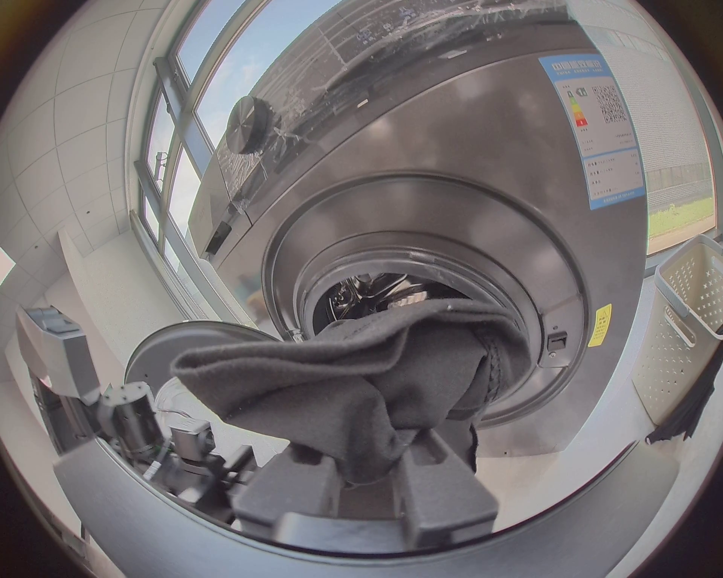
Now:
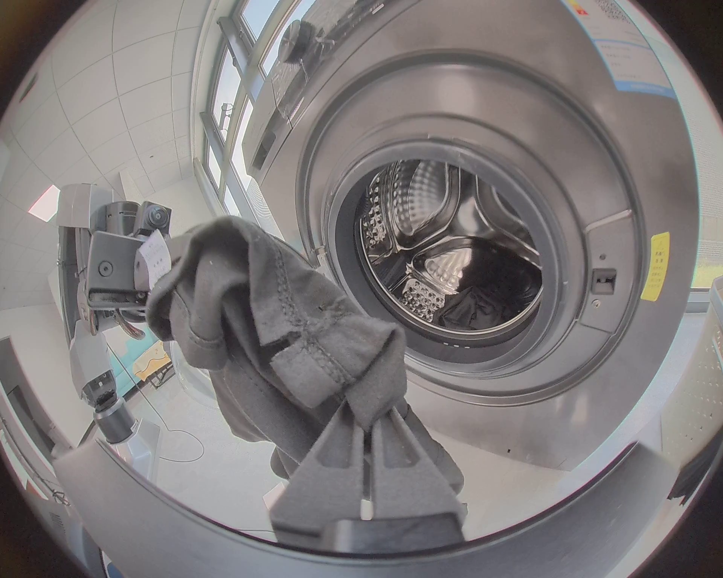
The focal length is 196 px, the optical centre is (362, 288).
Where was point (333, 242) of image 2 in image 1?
[310, 327]
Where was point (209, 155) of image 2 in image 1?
[145, 206]
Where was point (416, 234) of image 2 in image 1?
[375, 283]
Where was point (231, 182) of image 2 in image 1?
[170, 234]
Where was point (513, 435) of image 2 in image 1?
[505, 442]
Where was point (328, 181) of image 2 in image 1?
[299, 278]
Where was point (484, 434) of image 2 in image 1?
[480, 446]
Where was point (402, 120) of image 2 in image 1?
[378, 233]
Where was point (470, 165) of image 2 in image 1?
[449, 281]
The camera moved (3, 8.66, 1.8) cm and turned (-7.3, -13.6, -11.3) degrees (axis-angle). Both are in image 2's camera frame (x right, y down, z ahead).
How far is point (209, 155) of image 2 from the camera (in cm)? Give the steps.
In image 1: (145, 206)
Lens distortion: too large to triangulate
Depth ≈ 222.2 cm
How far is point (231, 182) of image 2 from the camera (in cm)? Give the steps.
In image 1: (170, 234)
Lens distortion: too large to triangulate
Depth ≈ 202.7 cm
